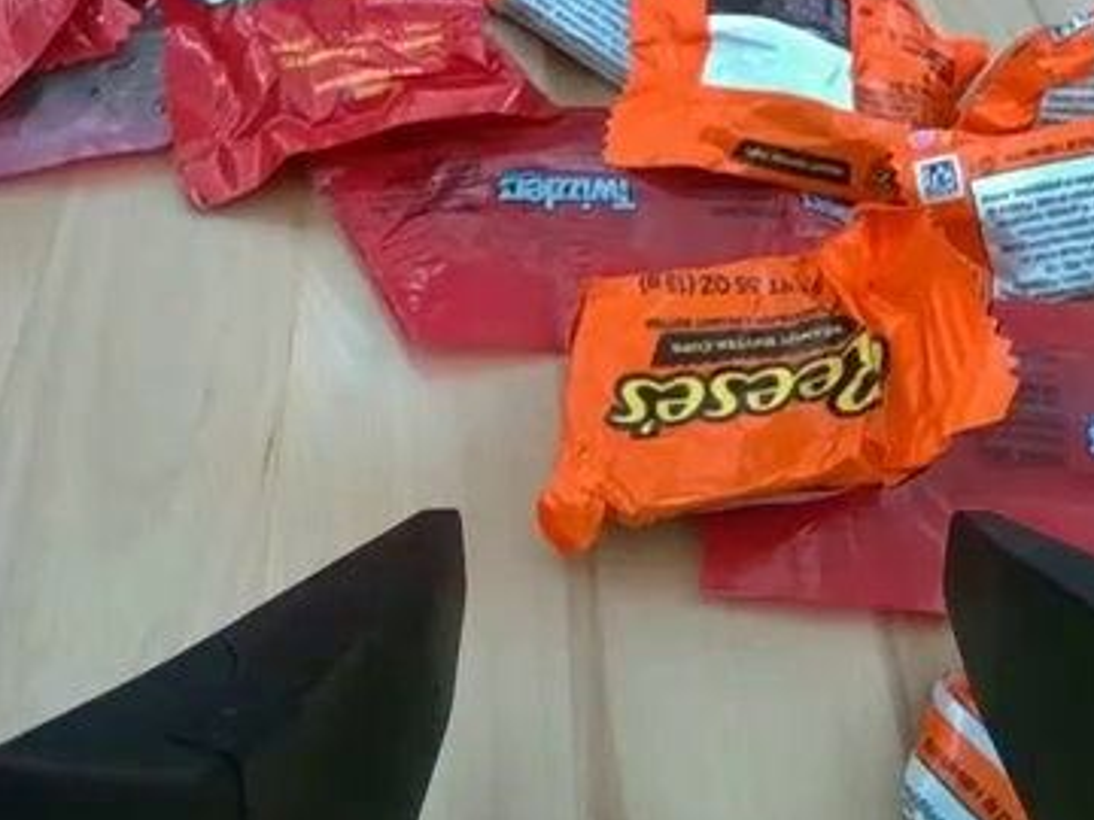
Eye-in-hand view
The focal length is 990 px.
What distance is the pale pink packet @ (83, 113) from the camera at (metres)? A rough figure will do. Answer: 0.19 m
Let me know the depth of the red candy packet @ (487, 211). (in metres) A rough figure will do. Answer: 0.18 m
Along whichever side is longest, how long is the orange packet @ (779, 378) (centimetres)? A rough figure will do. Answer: 6 cm
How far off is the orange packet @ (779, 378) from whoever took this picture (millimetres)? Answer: 156 mm
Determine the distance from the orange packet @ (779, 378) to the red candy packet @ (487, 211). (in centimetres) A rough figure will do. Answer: 6 cm
